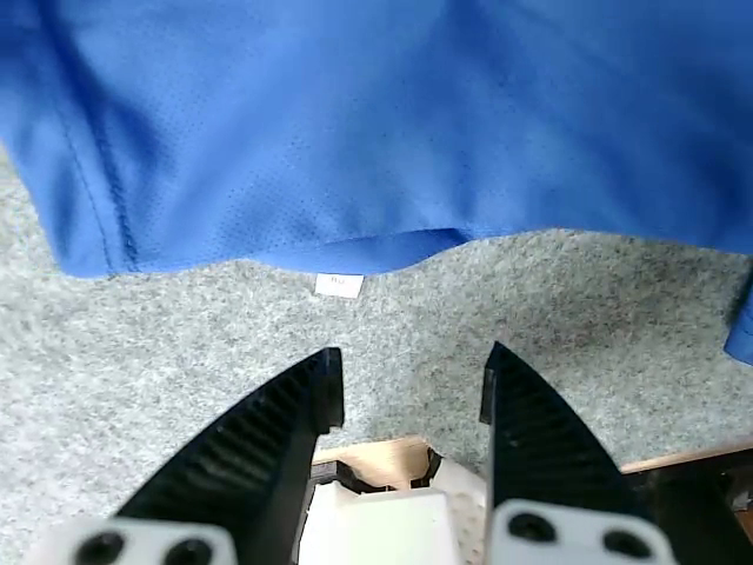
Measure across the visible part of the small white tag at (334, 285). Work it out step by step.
Physical span: about 1.4 cm
Edges: (315, 285), (360, 287)
Span in pixels = sqrt((360 - 315)^2 + (287 - 285)^2) = 45 px
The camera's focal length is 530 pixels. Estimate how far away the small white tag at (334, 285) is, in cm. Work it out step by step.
Distance = focal length * physical span / span in pixels = 530 * 1.4 / 45 = 16.5 cm
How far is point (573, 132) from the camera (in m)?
0.139
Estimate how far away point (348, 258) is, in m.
0.153
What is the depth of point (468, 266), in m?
0.160
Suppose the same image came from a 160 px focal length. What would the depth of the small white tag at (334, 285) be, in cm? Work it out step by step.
Distance = focal length * physical span / span in pixels = 160 * 1.4 / 45 = 5.0 cm
